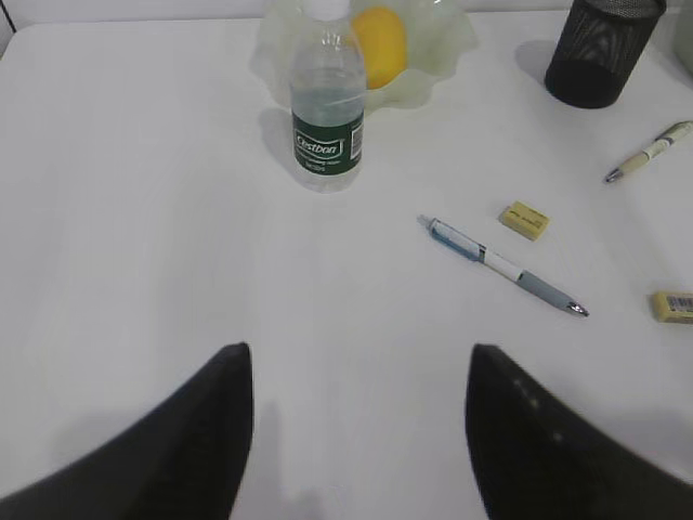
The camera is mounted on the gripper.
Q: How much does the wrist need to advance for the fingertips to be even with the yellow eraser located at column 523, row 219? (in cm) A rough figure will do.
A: approximately 32 centimetres
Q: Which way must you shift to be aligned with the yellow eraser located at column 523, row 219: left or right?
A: right
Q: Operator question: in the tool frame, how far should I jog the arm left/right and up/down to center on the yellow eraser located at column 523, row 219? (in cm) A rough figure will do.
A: right 14 centimetres / down 7 centimetres
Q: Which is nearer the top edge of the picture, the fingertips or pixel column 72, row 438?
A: the fingertips
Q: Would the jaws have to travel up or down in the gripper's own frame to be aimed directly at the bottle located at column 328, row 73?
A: up
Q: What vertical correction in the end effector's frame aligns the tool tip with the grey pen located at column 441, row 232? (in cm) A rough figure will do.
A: down 8 centimetres
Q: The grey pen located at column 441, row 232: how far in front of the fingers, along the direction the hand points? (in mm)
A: approximately 314 millimetres
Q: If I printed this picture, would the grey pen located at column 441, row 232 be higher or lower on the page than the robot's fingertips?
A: higher
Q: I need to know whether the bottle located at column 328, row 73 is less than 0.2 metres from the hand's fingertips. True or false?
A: false
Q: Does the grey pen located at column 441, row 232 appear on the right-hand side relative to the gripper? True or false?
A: true
